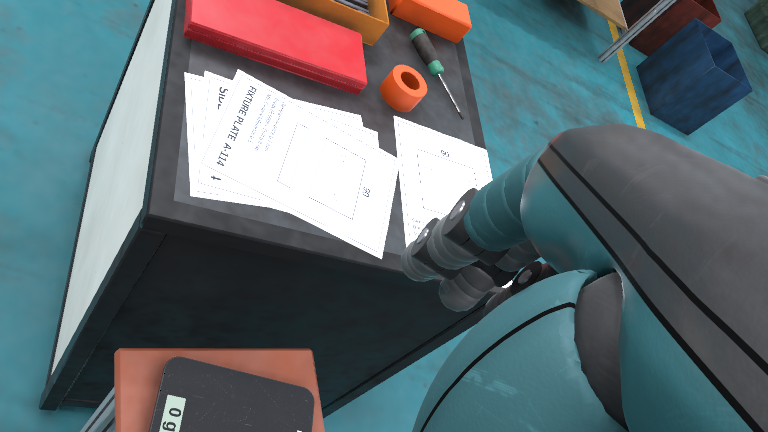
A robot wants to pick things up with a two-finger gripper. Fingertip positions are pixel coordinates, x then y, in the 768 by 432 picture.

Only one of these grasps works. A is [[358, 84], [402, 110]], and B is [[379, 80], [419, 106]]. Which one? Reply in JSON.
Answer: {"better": "B", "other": "slips"}

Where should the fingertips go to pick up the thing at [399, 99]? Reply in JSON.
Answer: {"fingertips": [[381, 74], [419, 108]]}

